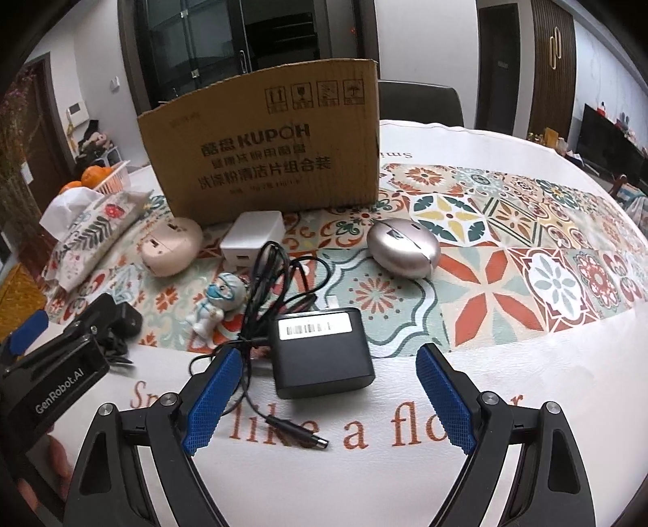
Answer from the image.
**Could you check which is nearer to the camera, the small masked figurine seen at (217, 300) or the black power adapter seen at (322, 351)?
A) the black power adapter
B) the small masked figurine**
A)

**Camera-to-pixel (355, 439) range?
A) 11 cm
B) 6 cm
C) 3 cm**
A)

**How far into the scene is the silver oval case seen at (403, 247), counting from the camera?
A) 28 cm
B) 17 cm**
B)

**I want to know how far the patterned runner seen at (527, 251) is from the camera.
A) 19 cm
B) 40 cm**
A)

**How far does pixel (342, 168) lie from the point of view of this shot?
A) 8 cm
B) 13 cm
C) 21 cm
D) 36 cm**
C)

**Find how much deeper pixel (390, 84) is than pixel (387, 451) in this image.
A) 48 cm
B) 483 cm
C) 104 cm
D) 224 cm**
A)

